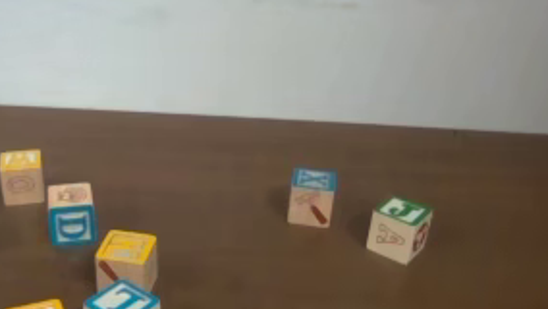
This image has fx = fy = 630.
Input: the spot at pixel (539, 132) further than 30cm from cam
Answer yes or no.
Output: Yes
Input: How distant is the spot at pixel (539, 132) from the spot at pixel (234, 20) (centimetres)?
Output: 32.1
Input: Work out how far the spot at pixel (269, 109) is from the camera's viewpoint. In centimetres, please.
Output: 64.1
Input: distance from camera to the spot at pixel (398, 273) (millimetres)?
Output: 424
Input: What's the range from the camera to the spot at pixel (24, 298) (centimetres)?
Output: 36.3
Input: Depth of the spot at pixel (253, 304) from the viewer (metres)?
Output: 0.380
